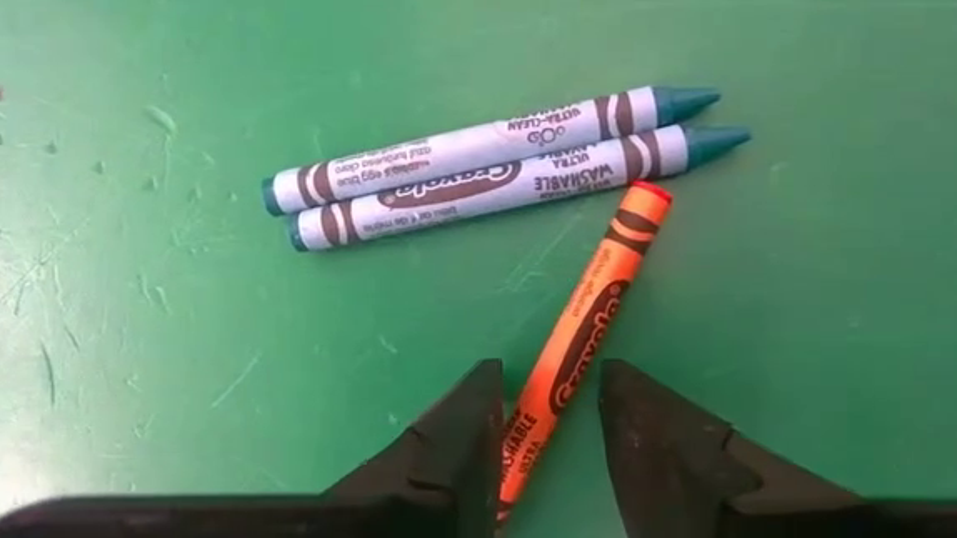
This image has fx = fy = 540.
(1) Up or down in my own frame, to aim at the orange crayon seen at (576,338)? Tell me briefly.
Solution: Direction: up.
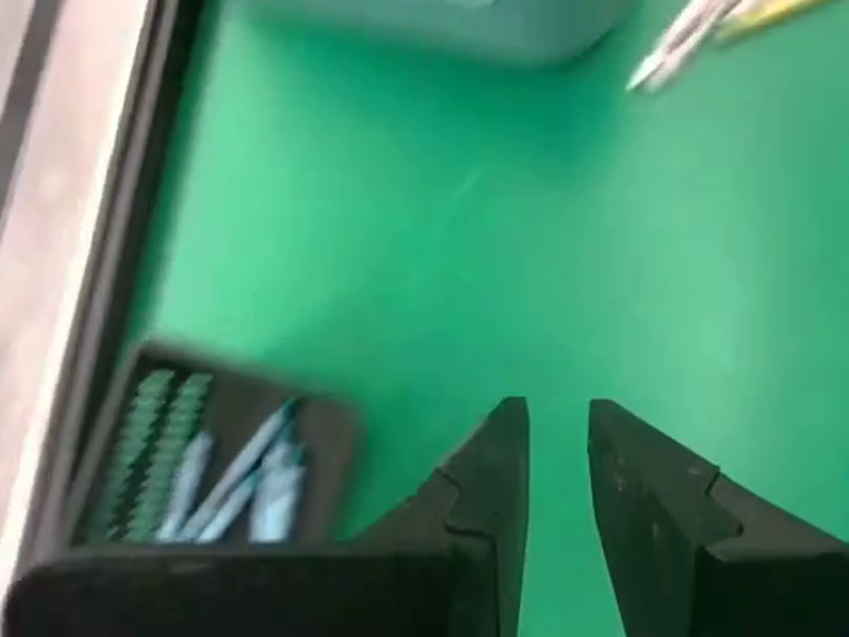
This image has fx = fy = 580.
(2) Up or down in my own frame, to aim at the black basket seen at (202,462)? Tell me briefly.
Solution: Direction: down.
